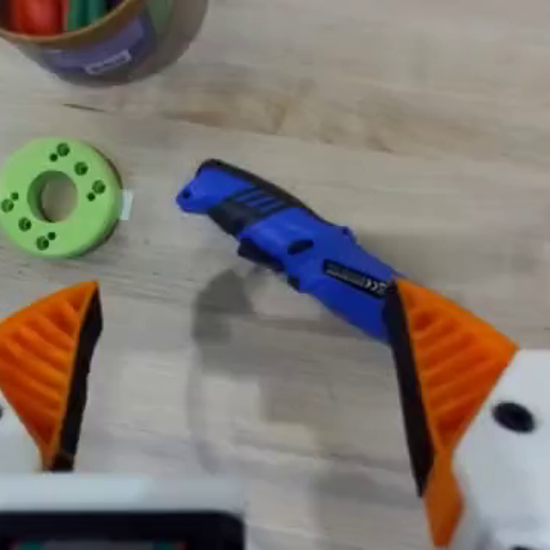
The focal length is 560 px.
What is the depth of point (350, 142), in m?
0.409
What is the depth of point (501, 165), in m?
0.401
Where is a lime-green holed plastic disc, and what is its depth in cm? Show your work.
Pixel: (51, 239)
Edges: (51, 257), (65, 139)
Apparent size = √((65 - 51)² + (257 - 139)²) = 119 px
True size ≈ 8.7 cm
Depth = focal length · true size / apparent size = 560 · 8.7 / 119 = 40.9 cm
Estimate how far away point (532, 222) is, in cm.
39.8
